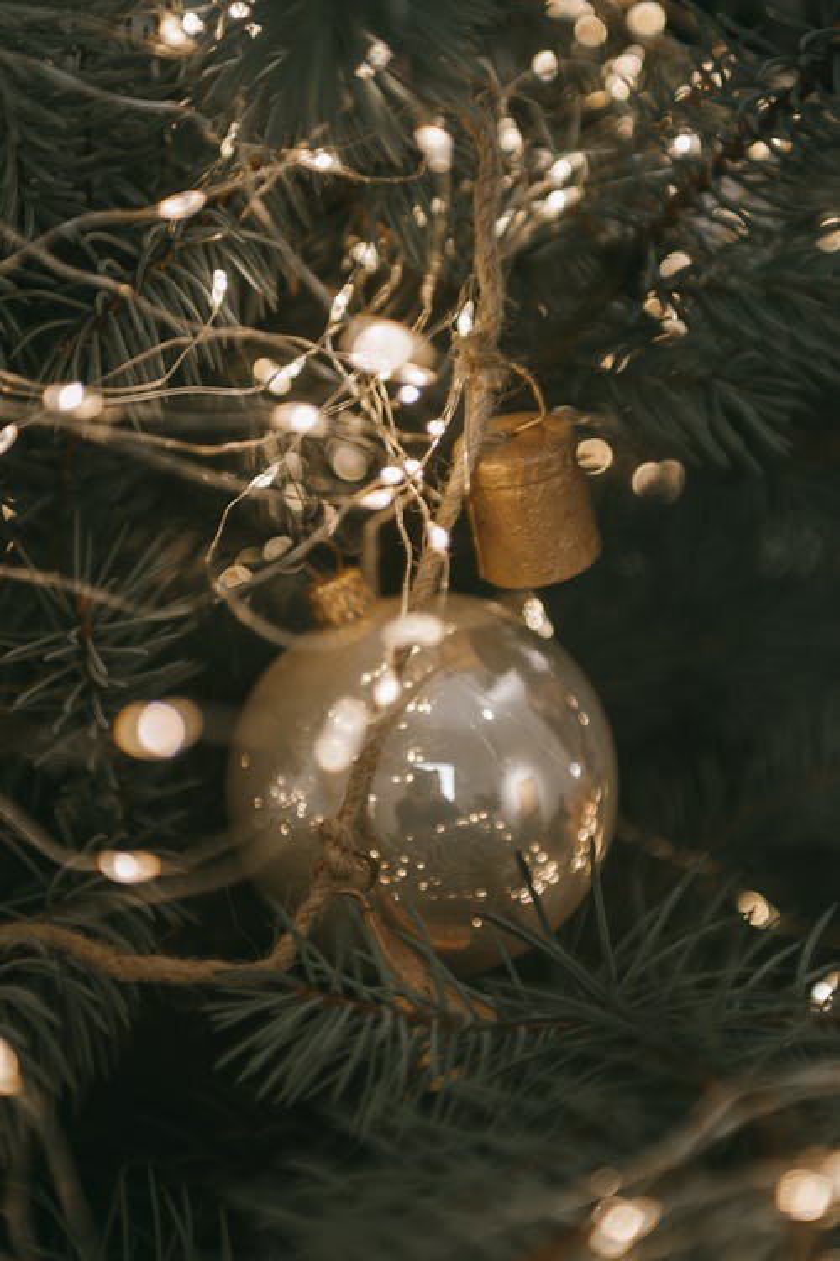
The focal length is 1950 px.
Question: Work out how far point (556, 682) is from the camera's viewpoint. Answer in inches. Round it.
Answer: 17

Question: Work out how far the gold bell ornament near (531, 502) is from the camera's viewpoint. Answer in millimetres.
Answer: 405

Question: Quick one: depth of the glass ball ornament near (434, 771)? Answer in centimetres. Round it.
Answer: 40

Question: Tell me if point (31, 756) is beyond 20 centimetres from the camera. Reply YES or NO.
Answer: YES

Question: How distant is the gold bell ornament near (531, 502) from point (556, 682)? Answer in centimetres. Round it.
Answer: 4

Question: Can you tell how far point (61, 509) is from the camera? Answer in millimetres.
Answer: 414

